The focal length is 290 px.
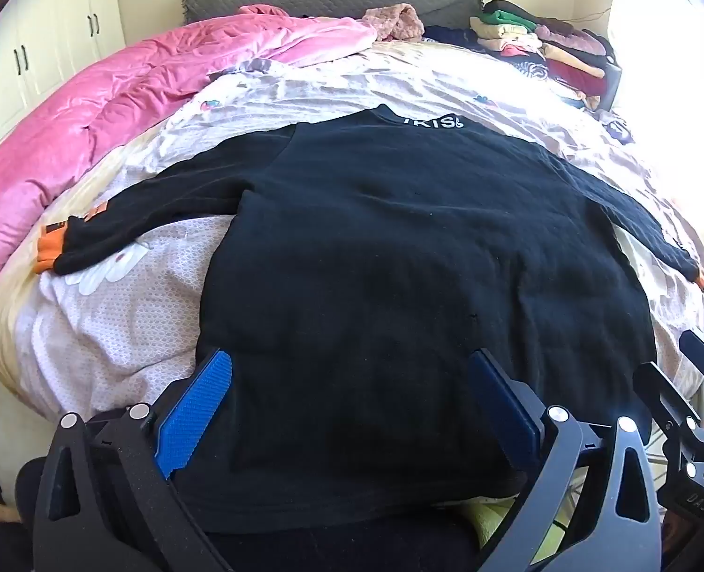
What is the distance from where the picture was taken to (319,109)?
0.402 metres

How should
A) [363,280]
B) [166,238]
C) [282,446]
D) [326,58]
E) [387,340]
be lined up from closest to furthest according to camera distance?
[282,446] < [387,340] < [363,280] < [166,238] < [326,58]

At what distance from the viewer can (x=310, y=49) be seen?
0.695 metres

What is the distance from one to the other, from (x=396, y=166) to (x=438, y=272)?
148mm

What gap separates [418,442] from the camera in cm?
15.2

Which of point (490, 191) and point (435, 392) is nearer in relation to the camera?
point (435, 392)

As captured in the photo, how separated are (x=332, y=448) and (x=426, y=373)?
73 millimetres

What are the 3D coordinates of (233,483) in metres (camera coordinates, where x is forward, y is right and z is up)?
(0.133, -0.069, -0.119)

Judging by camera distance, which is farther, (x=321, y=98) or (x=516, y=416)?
(x=321, y=98)

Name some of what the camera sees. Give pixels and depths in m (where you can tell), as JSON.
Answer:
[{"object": "black long-sleeved sweater", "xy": [395, 265], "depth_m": 0.209}, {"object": "pink quilt", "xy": [89, 129]}]

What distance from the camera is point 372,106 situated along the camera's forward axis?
41.0 cm

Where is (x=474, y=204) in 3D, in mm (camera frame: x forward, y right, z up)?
(261, 122, 80)

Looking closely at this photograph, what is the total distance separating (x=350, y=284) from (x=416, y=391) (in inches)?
3.31

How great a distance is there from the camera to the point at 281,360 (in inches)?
6.81

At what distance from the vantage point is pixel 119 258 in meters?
0.217

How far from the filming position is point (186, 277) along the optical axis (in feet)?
0.622

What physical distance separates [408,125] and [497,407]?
36.8 centimetres

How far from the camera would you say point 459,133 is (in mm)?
343
